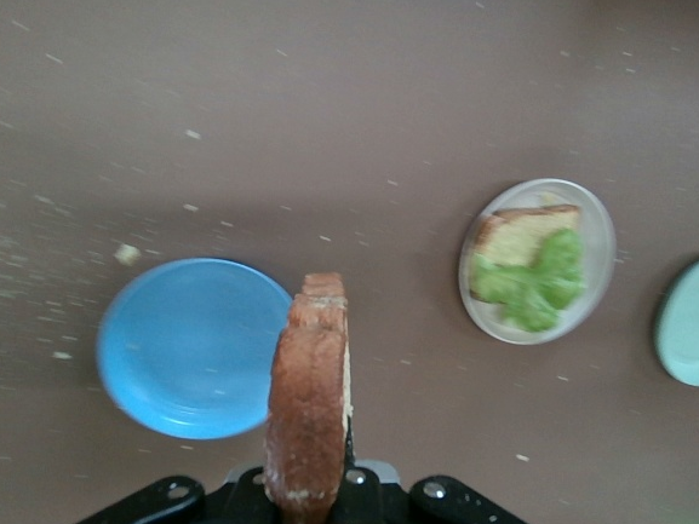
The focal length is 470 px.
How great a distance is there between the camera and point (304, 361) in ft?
0.416

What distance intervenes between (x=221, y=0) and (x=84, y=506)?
0.539m

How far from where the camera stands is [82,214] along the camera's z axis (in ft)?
1.423

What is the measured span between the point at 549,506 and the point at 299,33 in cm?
71.3

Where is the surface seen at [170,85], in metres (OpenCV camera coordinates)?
(-0.162, -0.160, 0.424)

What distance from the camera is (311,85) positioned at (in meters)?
0.454

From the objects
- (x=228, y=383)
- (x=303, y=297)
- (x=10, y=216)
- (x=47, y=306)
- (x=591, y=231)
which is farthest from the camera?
(x=591, y=231)

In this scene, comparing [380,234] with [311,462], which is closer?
[311,462]

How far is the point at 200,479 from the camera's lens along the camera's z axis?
535 mm

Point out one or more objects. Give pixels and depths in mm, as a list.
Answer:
- beige plate (597, 229): 561 mm
- blue plate (187, 346): 484 mm

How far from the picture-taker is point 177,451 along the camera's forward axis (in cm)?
51.9

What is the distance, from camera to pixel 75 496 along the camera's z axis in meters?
0.502

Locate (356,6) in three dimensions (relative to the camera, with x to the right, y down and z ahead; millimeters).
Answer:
(7, -243, 445)

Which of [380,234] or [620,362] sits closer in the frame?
[380,234]

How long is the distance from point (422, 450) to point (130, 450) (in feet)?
1.140

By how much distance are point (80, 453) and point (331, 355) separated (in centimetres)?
49.1

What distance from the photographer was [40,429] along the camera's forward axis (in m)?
0.475

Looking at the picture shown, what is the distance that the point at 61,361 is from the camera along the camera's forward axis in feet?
1.518
